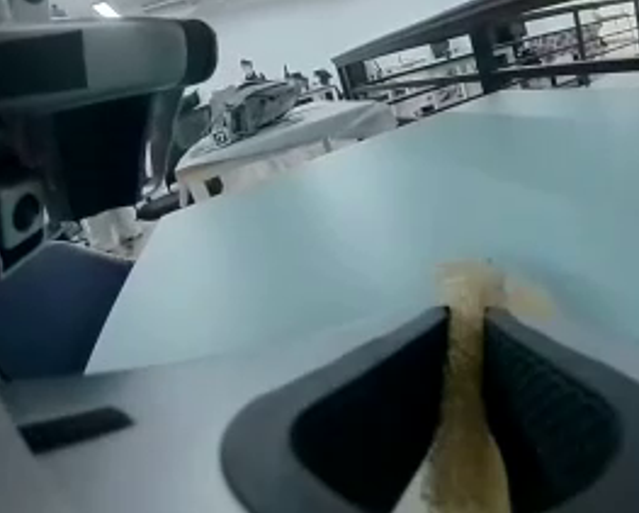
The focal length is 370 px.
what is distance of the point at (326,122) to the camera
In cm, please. 146.2 cm
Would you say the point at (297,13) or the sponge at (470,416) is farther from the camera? the point at (297,13)
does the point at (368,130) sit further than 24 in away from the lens yes
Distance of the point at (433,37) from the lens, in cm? 119.3 cm
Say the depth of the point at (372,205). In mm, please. 421 mm
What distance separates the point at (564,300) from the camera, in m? 0.186 m
